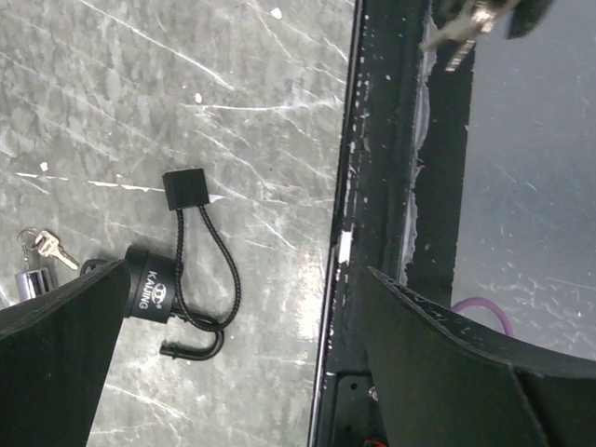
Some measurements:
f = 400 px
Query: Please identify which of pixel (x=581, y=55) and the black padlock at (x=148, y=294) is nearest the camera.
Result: The black padlock at (x=148, y=294).
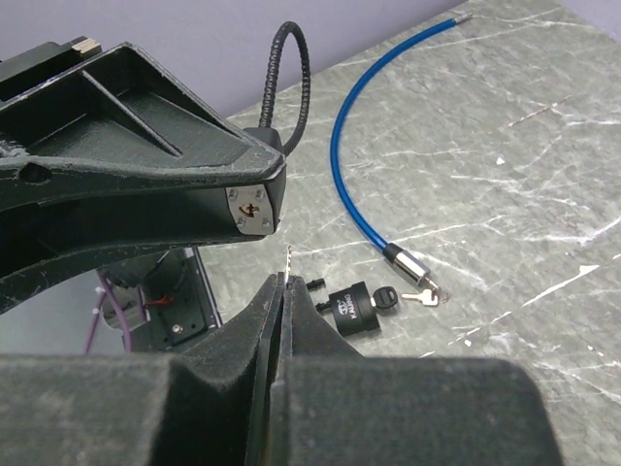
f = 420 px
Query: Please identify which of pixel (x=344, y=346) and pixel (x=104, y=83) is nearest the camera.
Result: Pixel (x=344, y=346).
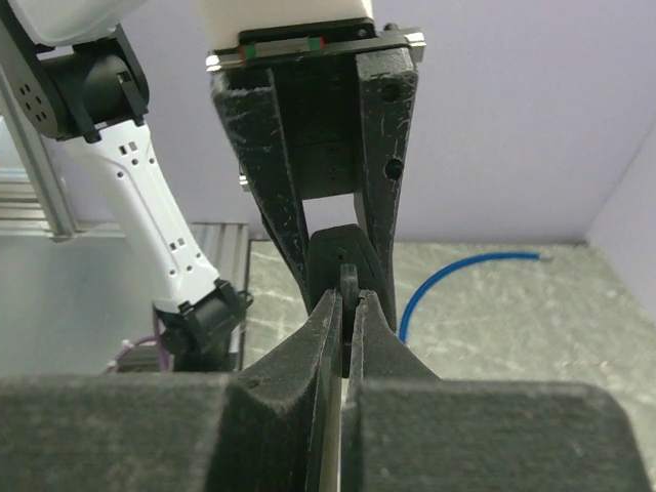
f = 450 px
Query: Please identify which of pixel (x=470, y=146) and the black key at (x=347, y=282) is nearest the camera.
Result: The black key at (x=347, y=282).
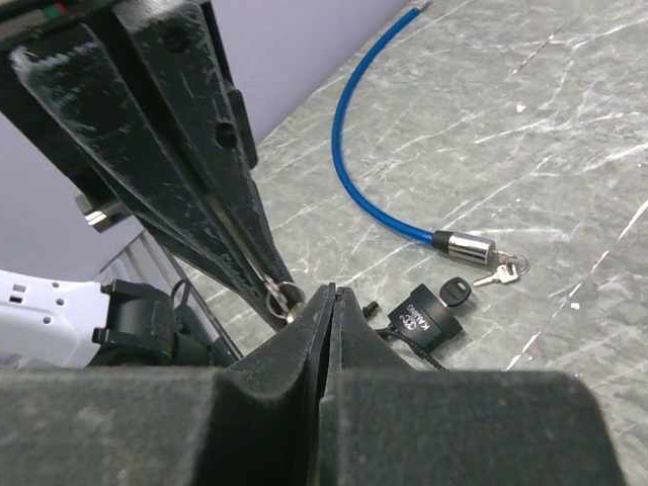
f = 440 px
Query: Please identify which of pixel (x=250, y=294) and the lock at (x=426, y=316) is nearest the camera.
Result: Pixel (x=250, y=294).
